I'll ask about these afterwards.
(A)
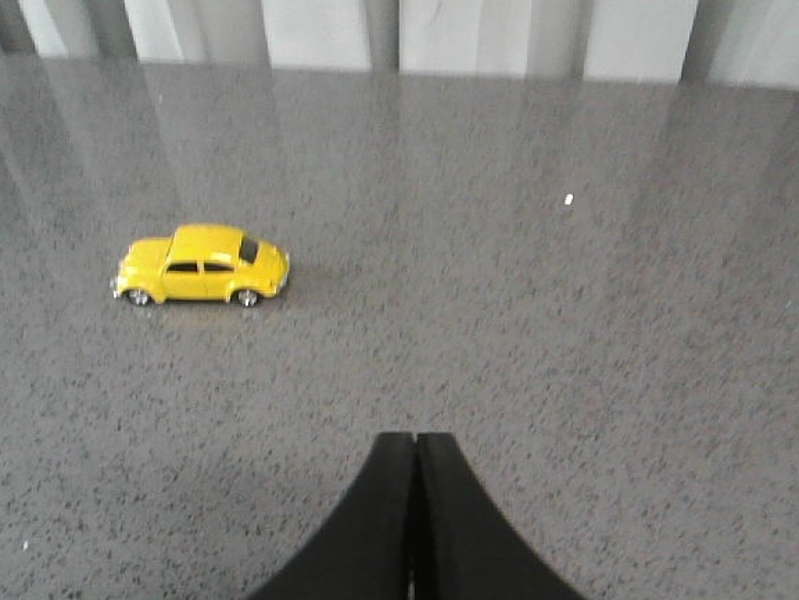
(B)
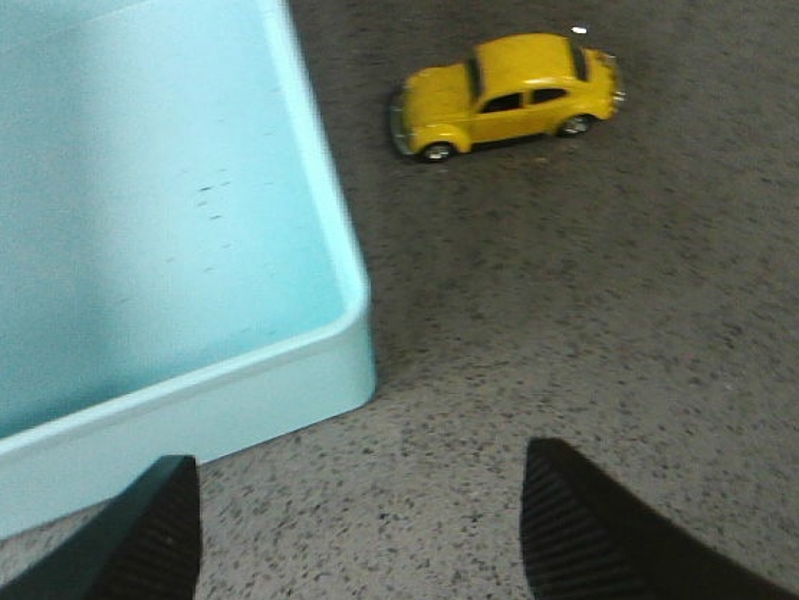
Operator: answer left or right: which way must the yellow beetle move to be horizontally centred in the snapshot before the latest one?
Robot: right
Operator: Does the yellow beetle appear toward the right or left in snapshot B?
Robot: right
